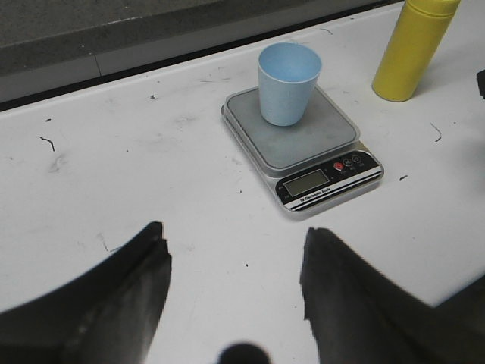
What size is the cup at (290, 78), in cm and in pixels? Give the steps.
Actual size ≈ 10.1 cm
Edge pixels: (290, 42), (290, 125)
Size in the image = 125 − 42 = 83 px
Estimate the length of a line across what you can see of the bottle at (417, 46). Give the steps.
Actual size ≈ 6.1 cm
Edge pixels: (392, 34), (433, 54)
Size in the image = √((433 − 392)² + (54 − 34)²) = 46 px
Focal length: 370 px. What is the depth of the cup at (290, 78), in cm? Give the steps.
Depth = focal length × actual size / size in the image = 370 × 10.1 / 83 = 45.0 cm
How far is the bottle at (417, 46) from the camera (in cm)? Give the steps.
Depth = focal length × actual size / size in the image = 370 × 6.1 / 46 = 49.1 cm
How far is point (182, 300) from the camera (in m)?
0.378
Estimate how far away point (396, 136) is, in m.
0.533
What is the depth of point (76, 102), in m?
0.549
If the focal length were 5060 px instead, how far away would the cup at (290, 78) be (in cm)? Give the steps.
Depth = focal length × actual size / size in the image = 5060 × 10.1 / 83 = 615.7 cm
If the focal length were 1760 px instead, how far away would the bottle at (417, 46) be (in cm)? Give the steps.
Depth = focal length × actual size / size in the image = 1760 × 6.1 / 46 = 233.4 cm
